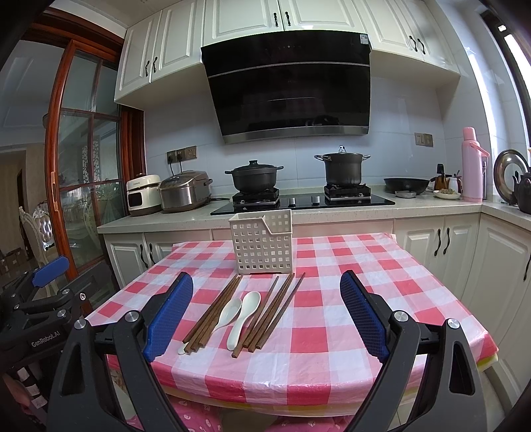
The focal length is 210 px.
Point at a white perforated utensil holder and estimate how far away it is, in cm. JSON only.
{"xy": [261, 234], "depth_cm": 48.2}
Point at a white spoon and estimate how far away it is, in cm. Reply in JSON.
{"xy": [251, 300], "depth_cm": 37.7}
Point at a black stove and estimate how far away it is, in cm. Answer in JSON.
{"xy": [334, 197], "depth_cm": 92.5}
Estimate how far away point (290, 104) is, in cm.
101.6
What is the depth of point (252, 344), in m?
0.27
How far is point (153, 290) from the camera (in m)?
0.45
